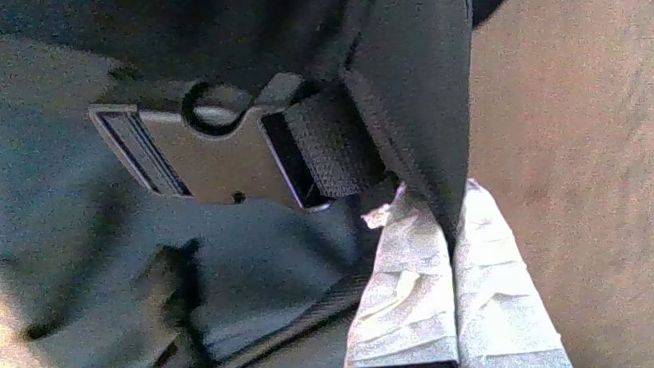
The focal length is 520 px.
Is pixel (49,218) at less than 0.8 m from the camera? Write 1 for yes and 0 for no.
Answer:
1
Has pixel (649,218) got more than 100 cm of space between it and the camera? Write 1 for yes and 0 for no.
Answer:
0
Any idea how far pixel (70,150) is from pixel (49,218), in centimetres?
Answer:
roughly 5.2 cm
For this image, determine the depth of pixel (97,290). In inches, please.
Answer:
Looks like 15.7 in.
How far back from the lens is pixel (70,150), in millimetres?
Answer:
368 mm or so.
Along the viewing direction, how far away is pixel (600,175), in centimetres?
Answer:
53.2 cm from the camera.
